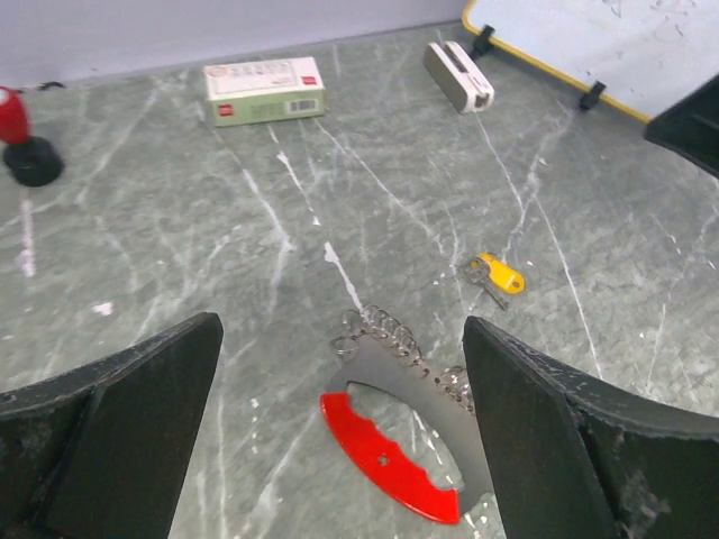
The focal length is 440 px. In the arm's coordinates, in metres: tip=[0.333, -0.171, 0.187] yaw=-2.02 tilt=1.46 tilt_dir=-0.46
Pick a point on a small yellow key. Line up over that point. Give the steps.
Small yellow key: at (506, 277)
Spot straight below the gripper: (329, 444)
Gap right in the picture: about 0.145 m
Gap up in the picture: about 0.140 m
Picture right, in the arm's axes = (cos(yaw), sin(yaw)) = (cos(-2.02), sin(-2.02)) = (-0.434, -0.901)
Picture up, in the arm's axes = (-sin(yaw), cos(yaw)) = (0.901, -0.434)
Move = gap right * picture right + gap up * picture up = 0.145 * (-0.434, -0.901) + 0.140 * (0.901, -0.434) = (0.063, -0.191) m
New position = tip + move = (0.333, -0.171) + (0.063, -0.191) = (0.396, -0.362) m
Length of the move = sqrt(0.063^2 + (-0.191)^2) = 0.201 m
Lined up to begin with (within 0.02 m)? 0.201 >= 0.02, so no
